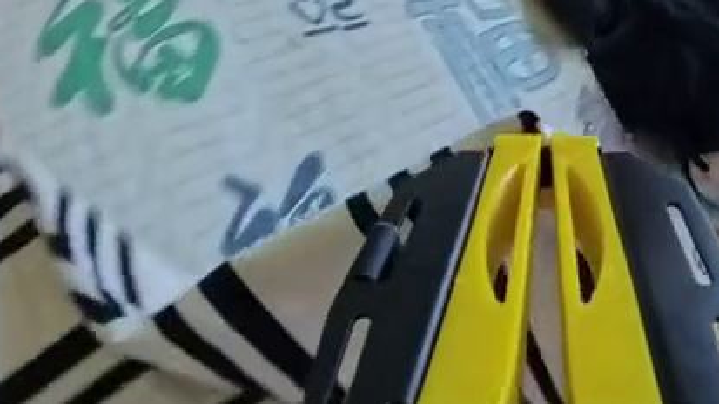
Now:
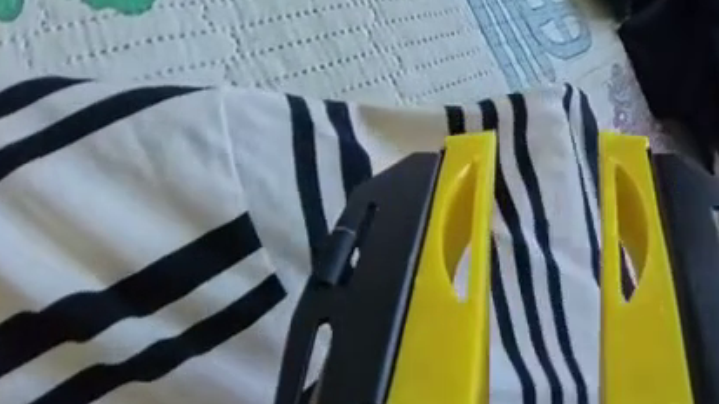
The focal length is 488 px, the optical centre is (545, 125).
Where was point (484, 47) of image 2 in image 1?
[457, 92]
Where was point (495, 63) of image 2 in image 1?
[466, 103]
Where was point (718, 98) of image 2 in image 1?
[684, 107]
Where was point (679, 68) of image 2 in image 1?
[646, 84]
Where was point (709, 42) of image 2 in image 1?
[671, 58]
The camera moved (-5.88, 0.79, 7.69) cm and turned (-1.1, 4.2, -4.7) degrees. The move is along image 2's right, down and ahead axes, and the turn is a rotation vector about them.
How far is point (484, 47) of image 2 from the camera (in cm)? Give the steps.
Same point in image 1: (457, 92)
Lens distortion: small
Without the rotation = (457, 92) rotated by (1.1, -4.2, 4.7) degrees = (423, 73)
Parallax in x = 423 - 484 = -61 px
Pixels from centre = 423 - 545 = -122 px
Depth = (focal length × move right - pixels from centre × move ahead) / parallax = (488 × (-5.88) - (-122) × 7.69) / (-61) = (-2869.44 - (-938.18)) / (-61) = -1931.26 / (-61) = 31.7 cm
